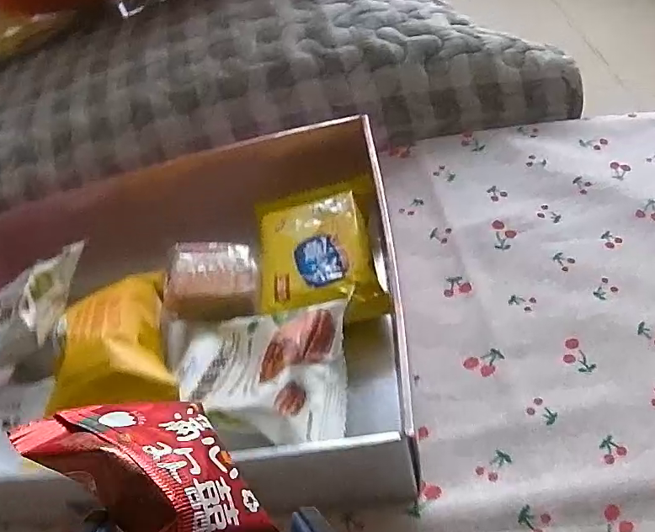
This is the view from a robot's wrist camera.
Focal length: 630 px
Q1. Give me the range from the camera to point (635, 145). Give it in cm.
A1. 33.5

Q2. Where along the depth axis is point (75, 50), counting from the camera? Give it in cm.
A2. 46.8

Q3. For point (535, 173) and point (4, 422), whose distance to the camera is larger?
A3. point (535, 173)

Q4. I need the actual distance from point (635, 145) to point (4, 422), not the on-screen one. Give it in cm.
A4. 37.5

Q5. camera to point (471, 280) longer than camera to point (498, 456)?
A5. Yes.

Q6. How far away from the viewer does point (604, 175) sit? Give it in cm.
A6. 32.0

